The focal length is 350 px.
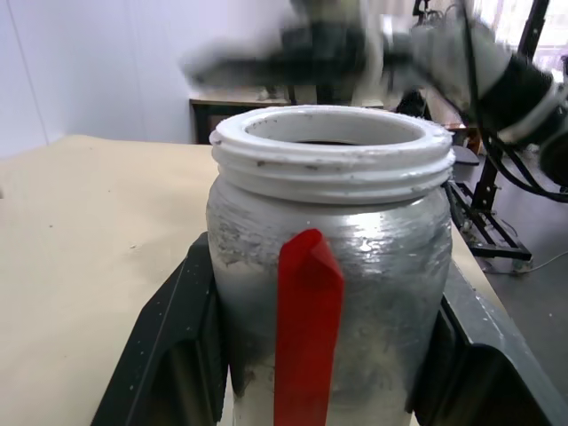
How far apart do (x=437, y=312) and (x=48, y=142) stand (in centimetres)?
86.7

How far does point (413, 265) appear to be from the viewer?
5.7cm

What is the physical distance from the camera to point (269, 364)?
0.206ft

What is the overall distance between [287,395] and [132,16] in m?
1.012

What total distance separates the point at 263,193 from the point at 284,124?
23mm

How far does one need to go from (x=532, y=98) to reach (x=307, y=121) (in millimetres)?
296

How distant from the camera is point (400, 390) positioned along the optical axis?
0.063 metres

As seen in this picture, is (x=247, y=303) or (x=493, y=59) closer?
(x=247, y=303)

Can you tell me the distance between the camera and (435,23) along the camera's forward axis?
27.9cm

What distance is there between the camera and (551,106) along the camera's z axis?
0.281 meters

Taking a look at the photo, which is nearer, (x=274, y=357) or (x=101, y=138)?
(x=274, y=357)

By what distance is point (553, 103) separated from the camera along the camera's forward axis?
0.919ft

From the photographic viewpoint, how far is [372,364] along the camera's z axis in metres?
0.059

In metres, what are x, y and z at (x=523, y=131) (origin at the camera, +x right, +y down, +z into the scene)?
(0.204, -0.070, 0.295)

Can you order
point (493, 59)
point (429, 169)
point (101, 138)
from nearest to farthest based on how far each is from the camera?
point (429, 169) → point (493, 59) → point (101, 138)

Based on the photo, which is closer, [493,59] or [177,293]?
[177,293]

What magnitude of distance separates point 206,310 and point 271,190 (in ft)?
0.081

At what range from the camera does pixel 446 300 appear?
2.54 inches

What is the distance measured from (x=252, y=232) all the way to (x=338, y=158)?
1.8 centimetres

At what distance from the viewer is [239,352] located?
0.216 feet

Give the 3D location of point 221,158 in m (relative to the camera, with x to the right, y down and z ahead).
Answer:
(-0.011, -0.009, 0.059)

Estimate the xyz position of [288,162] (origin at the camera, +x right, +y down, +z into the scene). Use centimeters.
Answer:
(0.1, -0.8, 5.2)

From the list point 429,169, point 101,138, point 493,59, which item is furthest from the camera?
point 101,138
